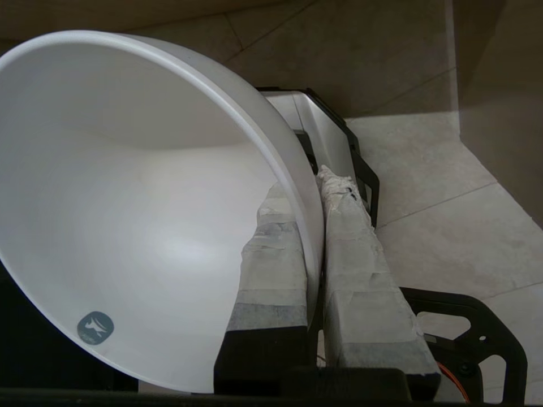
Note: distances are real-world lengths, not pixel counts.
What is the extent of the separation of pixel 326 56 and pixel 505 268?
0.83 m

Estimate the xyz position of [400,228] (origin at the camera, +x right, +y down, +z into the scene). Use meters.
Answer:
(0.407, 0.079, 1.133)

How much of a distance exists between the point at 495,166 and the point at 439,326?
2.495 ft

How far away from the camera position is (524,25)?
0.41m

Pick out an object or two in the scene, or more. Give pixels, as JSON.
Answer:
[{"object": "dish", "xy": [114, 215]}]

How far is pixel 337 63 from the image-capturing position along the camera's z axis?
1.02m

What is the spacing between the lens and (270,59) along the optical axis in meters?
1.08

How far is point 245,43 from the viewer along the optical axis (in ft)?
3.55

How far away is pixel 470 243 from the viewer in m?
1.08

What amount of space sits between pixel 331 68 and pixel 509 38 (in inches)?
23.90

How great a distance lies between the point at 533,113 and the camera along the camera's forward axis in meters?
0.41

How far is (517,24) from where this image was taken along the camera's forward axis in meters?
0.44

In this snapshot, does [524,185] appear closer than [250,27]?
Yes

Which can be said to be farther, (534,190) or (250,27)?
(250,27)

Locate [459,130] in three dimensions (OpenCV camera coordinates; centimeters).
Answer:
(51.8, -20.0, 98.4)

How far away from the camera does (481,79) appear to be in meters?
0.65

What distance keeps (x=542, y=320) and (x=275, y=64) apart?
44.80 inches
